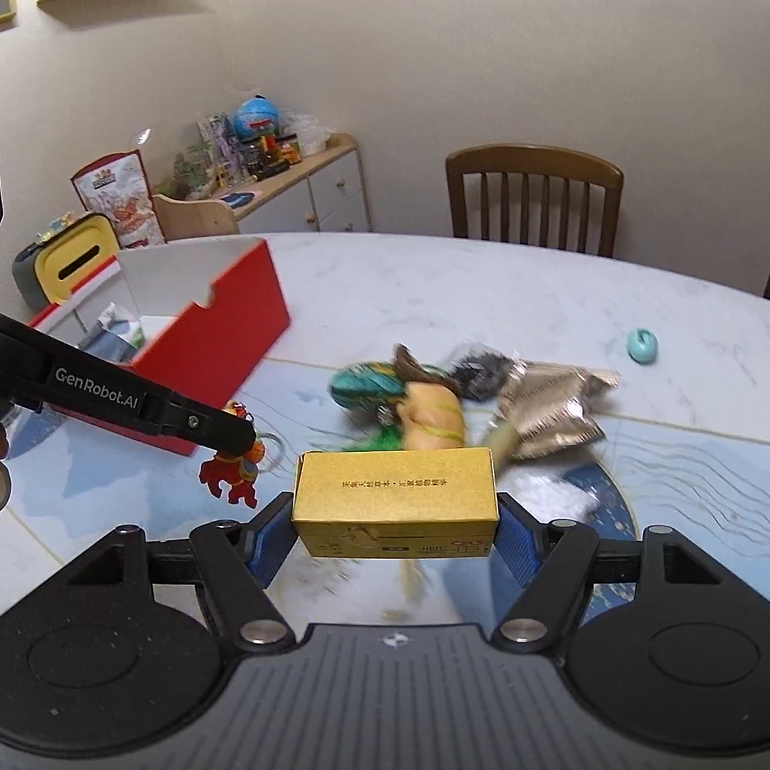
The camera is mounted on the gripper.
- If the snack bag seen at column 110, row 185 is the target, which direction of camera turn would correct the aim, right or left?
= left
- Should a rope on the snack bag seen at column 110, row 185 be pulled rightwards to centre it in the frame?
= yes
